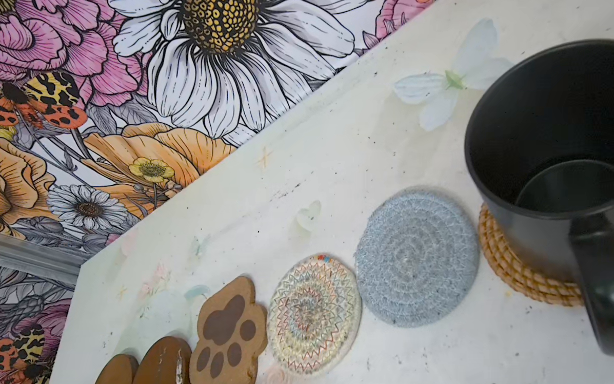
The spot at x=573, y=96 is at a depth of 17.0cm.
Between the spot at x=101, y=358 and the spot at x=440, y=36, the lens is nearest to the spot at x=440, y=36.
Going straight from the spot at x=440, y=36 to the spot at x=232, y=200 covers 31.3cm.
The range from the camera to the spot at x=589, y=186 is 19.8cm.
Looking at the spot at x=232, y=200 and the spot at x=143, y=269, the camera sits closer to the spot at x=232, y=200.
